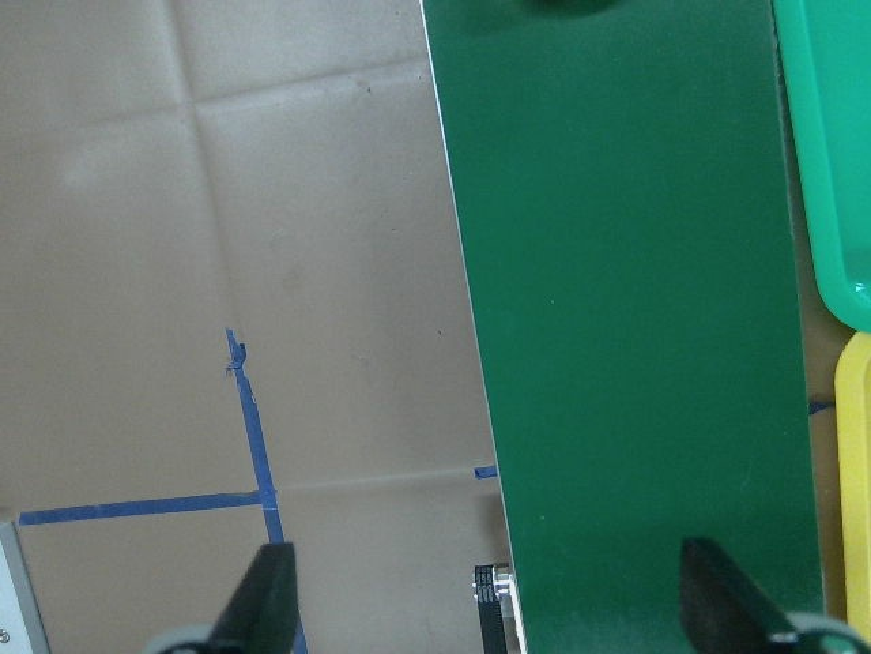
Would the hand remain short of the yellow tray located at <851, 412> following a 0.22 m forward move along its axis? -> Nope
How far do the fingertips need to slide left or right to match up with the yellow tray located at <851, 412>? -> Right: 0.207 m
